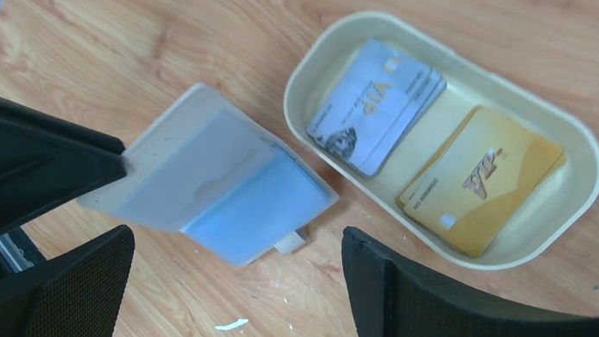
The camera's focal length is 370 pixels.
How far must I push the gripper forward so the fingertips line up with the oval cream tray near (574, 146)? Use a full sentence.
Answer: The remaining forward travel before the fingers are even with the oval cream tray near (574, 146) is 3.0 inches.
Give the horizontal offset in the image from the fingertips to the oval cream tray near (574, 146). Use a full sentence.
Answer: The left/right gap between the gripper fingers and the oval cream tray near (574, 146) measures 7.7 inches right.
